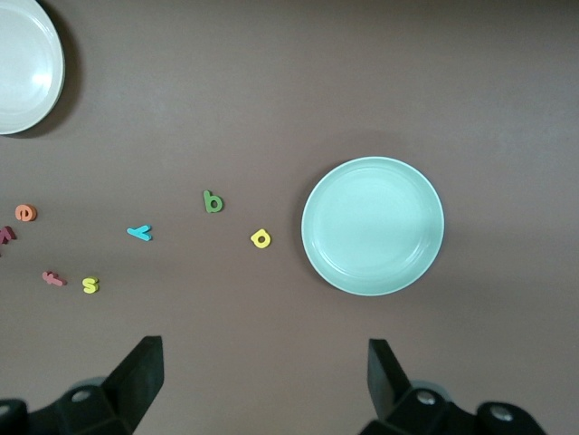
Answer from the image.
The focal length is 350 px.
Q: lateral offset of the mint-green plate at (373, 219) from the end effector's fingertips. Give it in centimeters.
right: 13.1 centimeters

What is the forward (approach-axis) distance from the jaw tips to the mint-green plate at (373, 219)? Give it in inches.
roughly 13.6 inches

